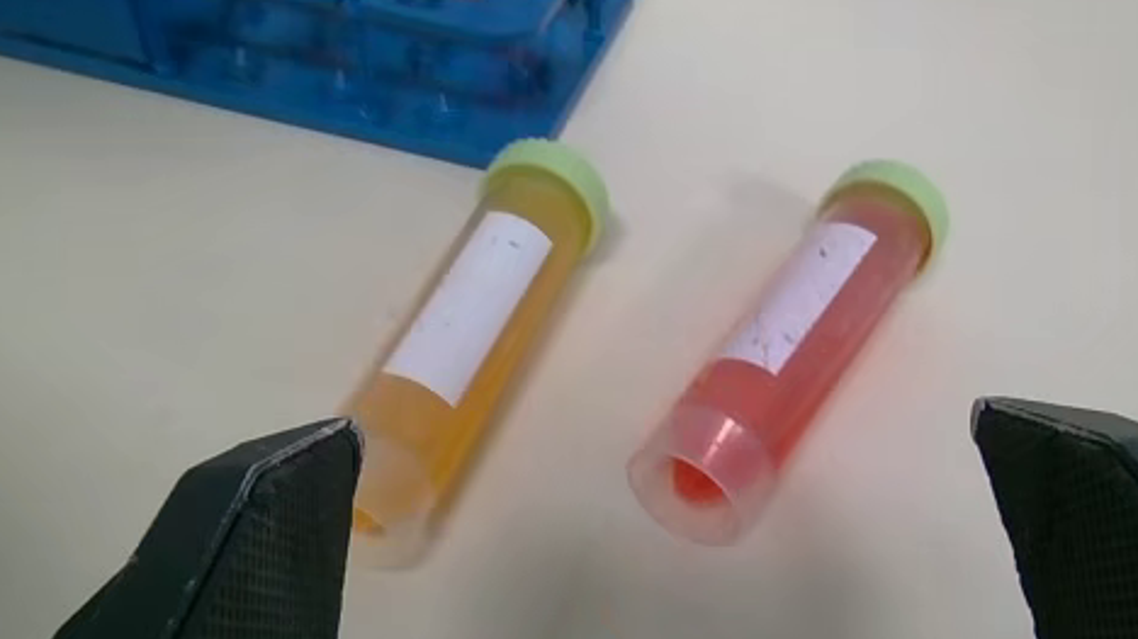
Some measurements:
Before I do anything, I need to know how wide the test tube @ (706, 472) is. Use inches. Round it.

1in

What depth does the camera see the test tube @ (706, 472) at (inches)? Round it.

8in

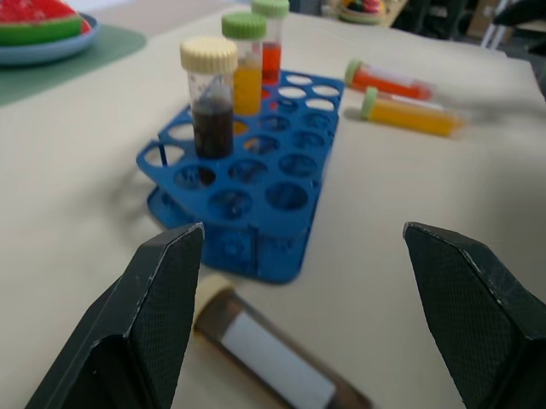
What depth does the camera see the blue rack @ (254, 196) at (inches)? Round it.

8in

